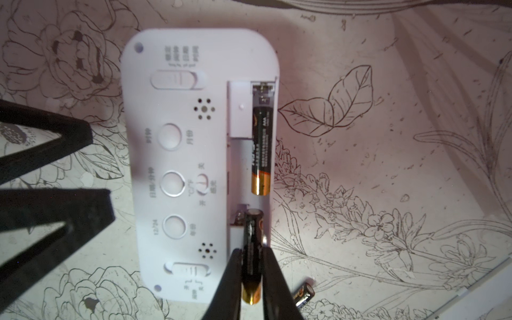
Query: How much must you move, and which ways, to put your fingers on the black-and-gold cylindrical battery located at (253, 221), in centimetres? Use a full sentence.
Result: Measured from the fingertips in the gripper frame, the black-and-gold cylindrical battery located at (253, 221) lies 0.0cm to the right, 2.2cm up and 0.3cm forward.
